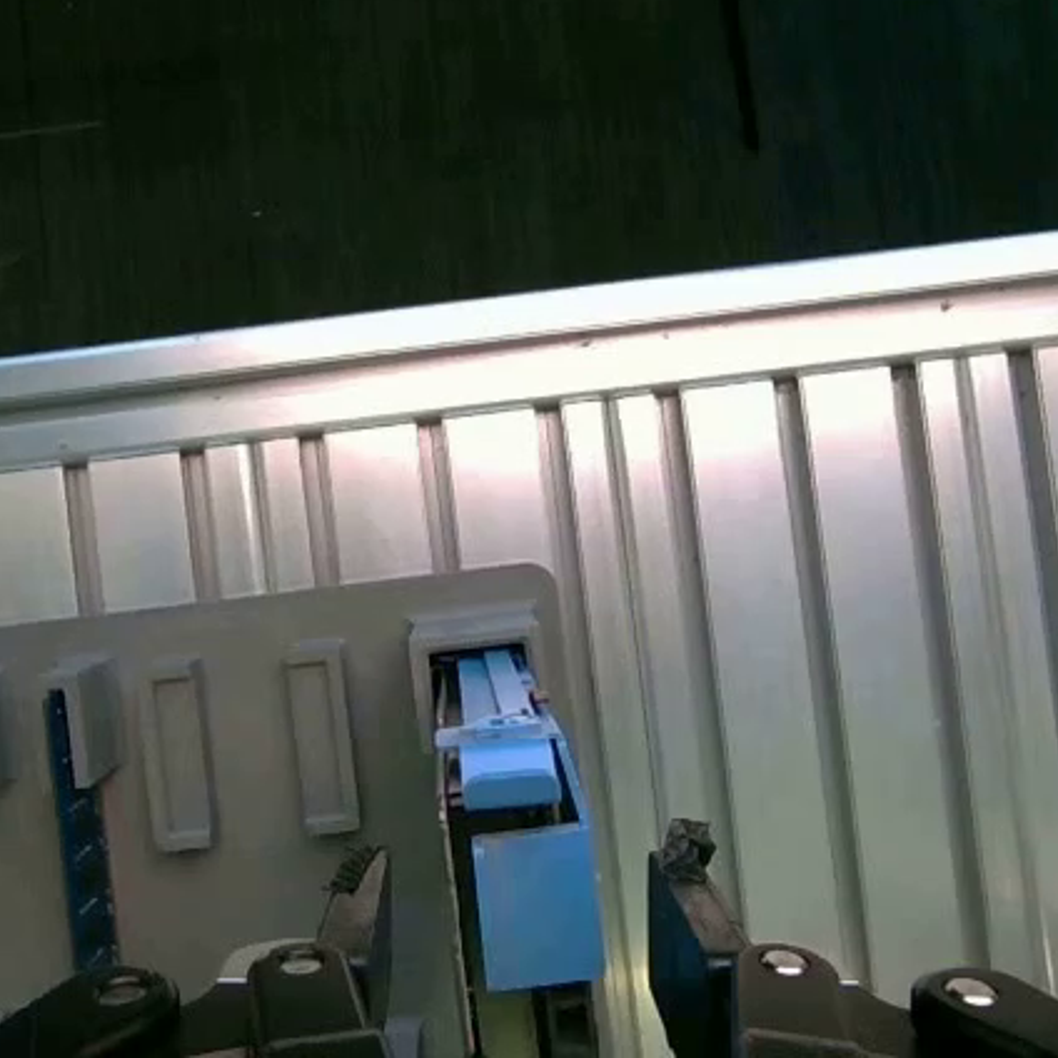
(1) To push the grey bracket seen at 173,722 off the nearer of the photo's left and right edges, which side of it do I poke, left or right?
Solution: right
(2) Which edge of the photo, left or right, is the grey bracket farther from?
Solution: right
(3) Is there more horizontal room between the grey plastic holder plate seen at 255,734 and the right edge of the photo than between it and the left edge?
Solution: yes
